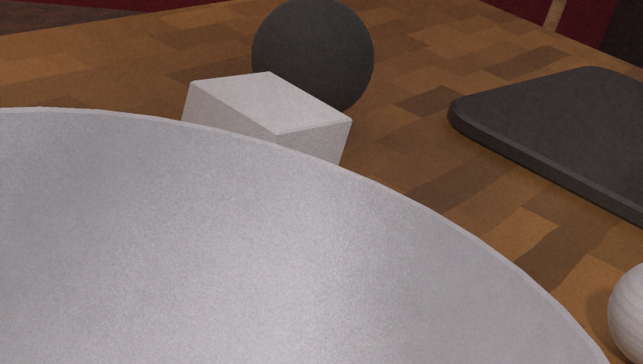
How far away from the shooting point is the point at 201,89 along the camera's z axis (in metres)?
0.337

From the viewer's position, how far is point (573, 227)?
18.57 inches

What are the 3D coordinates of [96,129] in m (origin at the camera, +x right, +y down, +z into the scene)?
(-0.061, -0.014, 0.286)

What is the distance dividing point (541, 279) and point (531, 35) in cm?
39.3

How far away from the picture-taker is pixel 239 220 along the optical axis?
301mm

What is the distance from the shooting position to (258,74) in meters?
0.361

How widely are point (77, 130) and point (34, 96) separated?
16.2cm

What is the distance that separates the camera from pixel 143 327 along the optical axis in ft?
0.946

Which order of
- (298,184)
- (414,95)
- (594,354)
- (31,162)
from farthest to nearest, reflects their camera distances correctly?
(414,95)
(298,184)
(31,162)
(594,354)

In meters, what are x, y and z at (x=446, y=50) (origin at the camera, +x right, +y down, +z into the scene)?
(0.079, -0.083, 0.673)

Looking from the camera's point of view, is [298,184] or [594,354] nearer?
[594,354]

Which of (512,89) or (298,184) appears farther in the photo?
(512,89)

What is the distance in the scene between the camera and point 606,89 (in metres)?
0.657

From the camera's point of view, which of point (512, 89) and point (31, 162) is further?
point (512, 89)

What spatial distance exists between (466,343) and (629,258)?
205 millimetres

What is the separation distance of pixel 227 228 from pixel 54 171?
51mm

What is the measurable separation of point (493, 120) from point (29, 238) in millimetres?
313

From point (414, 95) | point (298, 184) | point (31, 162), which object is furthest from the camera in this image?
point (414, 95)

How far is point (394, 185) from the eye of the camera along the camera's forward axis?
457 millimetres

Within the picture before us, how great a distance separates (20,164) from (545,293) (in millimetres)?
139

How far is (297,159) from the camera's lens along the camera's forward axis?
29.8 cm

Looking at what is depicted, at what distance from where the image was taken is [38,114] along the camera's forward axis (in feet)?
0.906

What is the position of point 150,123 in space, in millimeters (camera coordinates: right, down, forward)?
(-47, -16, 292)
